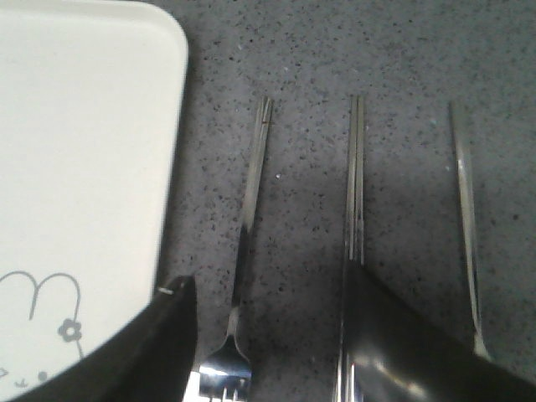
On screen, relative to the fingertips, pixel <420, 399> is lower.
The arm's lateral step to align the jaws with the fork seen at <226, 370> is 2 centimetres to the left.
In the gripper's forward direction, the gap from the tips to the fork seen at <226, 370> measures 6 centimetres.
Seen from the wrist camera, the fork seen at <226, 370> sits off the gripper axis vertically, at 8 centimetres down.
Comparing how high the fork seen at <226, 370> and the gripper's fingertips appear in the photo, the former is lower.
